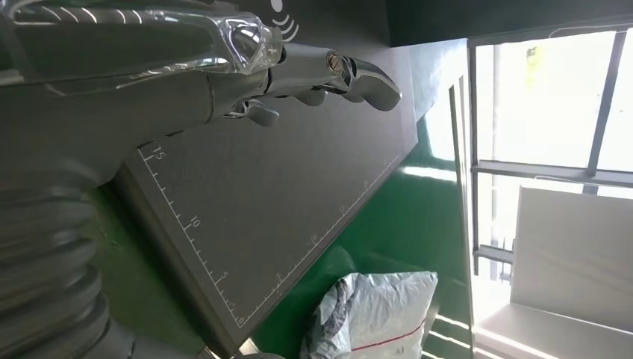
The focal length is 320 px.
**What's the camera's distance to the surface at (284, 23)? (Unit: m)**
0.238 metres

